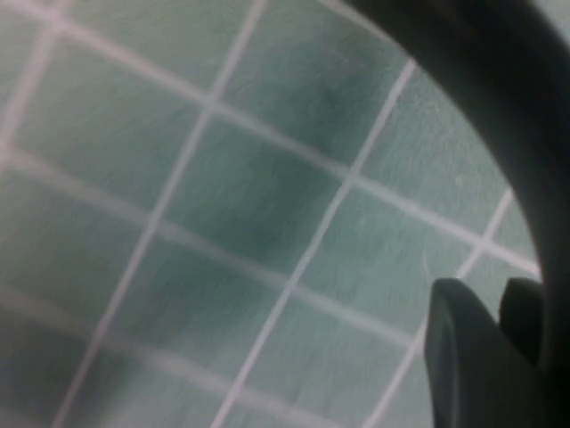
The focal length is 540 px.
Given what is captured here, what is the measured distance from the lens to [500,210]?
15.4cm

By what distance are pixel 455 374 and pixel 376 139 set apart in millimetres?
83

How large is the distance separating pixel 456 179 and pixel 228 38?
73mm

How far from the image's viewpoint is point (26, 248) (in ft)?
0.497

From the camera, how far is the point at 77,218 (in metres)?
0.151

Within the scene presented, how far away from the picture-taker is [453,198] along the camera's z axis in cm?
15.3

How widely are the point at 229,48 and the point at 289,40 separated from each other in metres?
0.016

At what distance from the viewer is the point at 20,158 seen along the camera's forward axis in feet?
0.483

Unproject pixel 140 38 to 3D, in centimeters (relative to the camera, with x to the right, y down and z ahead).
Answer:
(-3.5, -4.7, 14.0)

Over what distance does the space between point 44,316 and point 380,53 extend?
0.392 feet

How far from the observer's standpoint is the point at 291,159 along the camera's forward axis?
151 millimetres

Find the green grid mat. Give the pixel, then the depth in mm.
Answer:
(223,205), 153 mm

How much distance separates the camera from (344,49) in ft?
0.472

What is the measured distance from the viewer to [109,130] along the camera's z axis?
0.475 feet

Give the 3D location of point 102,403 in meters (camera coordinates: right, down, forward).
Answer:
(-0.054, 0.056, 0.167)

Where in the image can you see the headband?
[499, 99]
